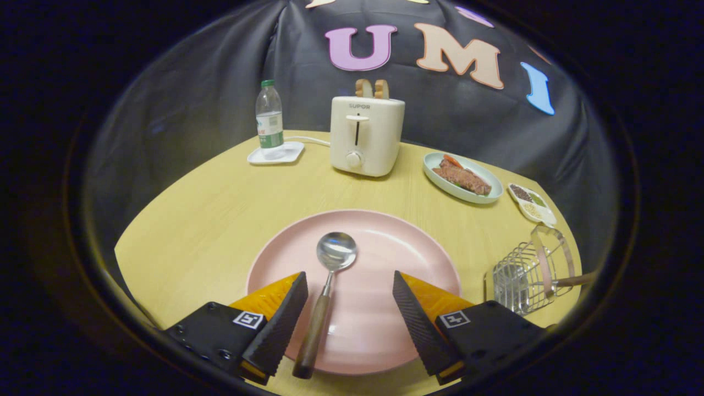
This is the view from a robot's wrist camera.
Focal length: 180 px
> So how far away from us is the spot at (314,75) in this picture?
53.2 centimeters
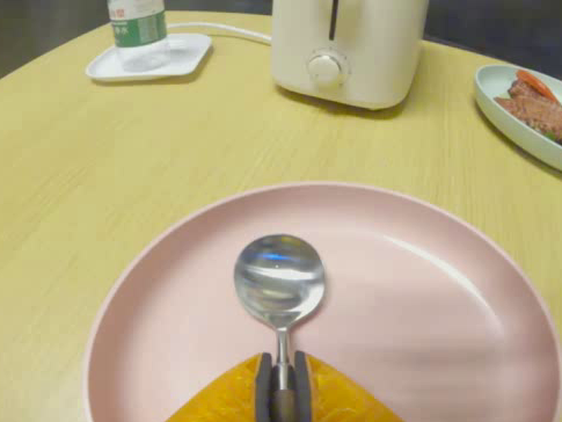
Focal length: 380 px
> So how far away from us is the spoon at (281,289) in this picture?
17.2 centimeters
